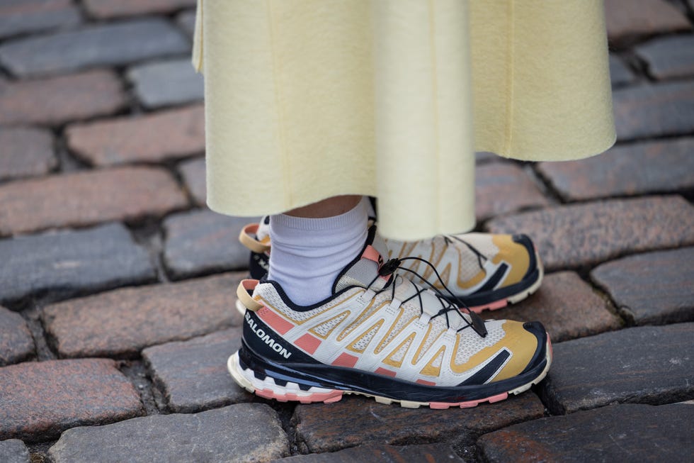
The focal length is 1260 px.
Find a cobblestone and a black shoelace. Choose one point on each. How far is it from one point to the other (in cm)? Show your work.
Cobblestone: at (401, 422), depth ≈ 109.1 cm
Black shoelace: at (442, 298), depth ≈ 114.6 cm
Difference across the image ≈ 11.3 cm
Depth difference = 114.6 - 109.1 = 5.5 cm
Total distance = √(difference across the image² + depth difference²) = √(11.3² + 5.5²) = 12.6 cm
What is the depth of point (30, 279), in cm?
132.4
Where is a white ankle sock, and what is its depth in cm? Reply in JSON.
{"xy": [314, 252], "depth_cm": 108.9}
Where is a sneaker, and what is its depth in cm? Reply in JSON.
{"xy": [383, 343], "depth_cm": 110.5}
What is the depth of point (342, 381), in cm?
111.6
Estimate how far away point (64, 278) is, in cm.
133.4
